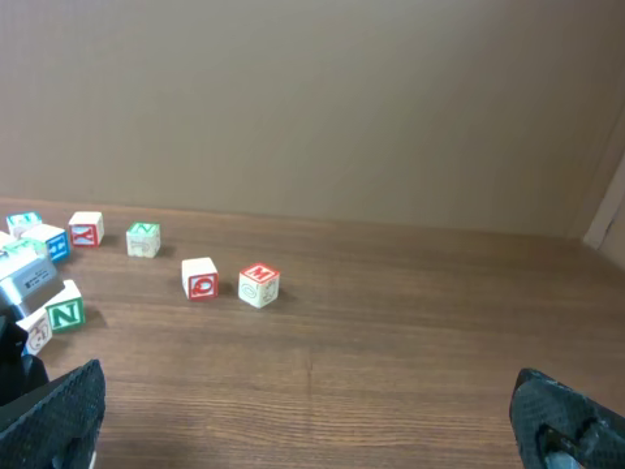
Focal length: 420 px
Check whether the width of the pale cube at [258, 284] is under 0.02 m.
Nope
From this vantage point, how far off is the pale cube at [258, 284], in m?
Around 0.417 m
